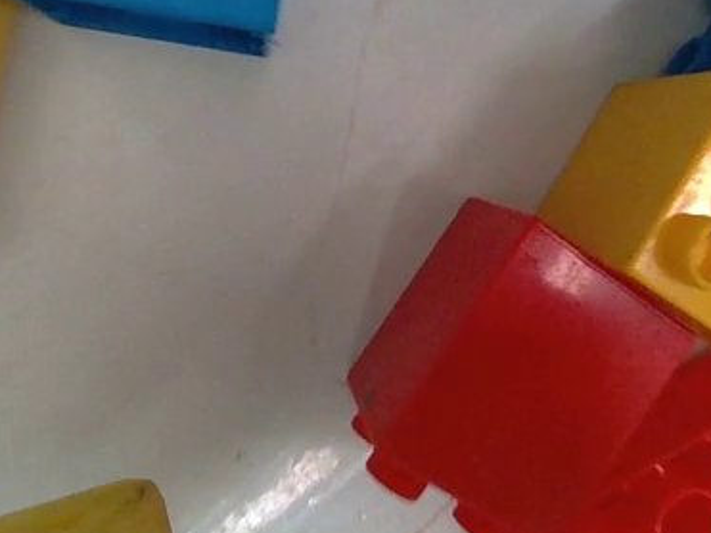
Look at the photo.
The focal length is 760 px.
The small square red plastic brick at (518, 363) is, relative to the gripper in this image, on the right.
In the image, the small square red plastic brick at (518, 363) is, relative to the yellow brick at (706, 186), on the left.
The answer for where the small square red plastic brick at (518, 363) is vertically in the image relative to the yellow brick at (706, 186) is down.
